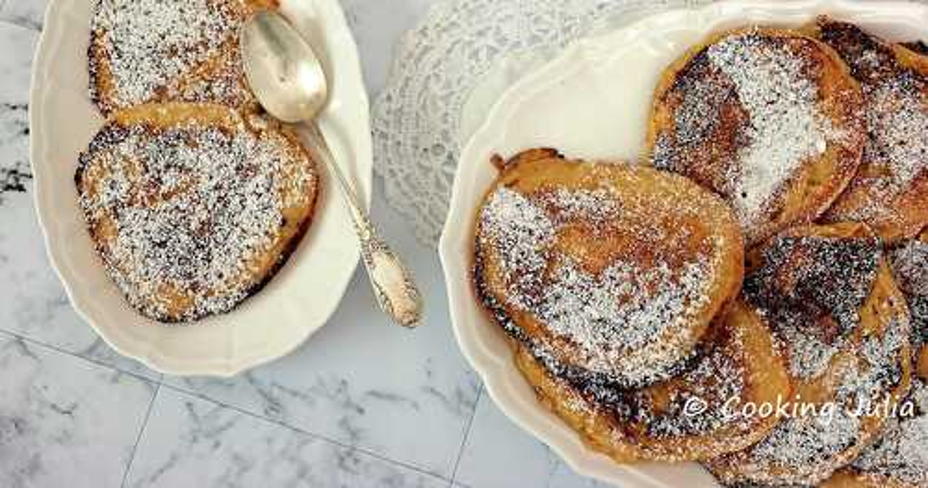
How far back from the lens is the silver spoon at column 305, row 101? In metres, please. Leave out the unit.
0.612
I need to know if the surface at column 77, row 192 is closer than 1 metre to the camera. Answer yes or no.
yes
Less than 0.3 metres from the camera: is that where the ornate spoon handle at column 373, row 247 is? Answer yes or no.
no
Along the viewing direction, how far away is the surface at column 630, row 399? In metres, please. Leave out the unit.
0.575
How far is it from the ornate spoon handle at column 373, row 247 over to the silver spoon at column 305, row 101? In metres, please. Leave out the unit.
0.066
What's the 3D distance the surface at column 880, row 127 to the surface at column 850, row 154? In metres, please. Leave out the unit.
0.021
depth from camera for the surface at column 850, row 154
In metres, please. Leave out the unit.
0.566
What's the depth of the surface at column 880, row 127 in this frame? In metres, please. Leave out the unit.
0.577
